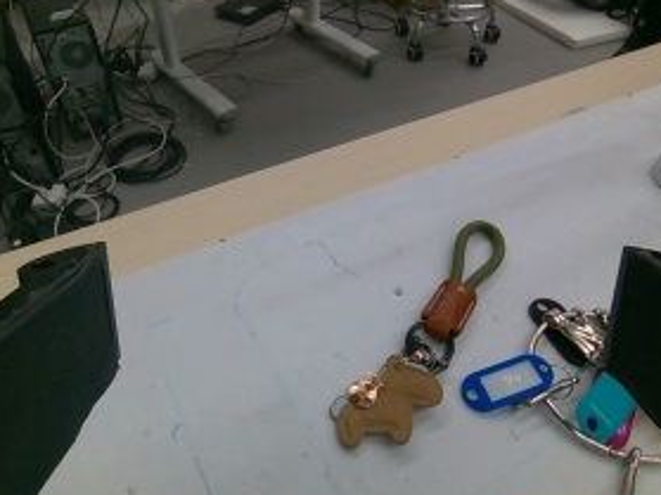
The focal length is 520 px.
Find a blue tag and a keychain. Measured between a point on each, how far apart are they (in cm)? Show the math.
Blue tag: at (501, 384), depth ≈ 26.5 cm
Keychain: at (373, 410), depth ≈ 25.4 cm
Gap across the image ≈ 6.8 cm
Depth gap = 26.5 - 25.4 = 1.1 cm
Distance = √(gap across the image² + depth gap²) = √(6.8² + 1.1²) = 6.9 cm
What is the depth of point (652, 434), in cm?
24.9
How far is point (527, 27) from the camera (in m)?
2.022
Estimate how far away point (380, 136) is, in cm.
46.4
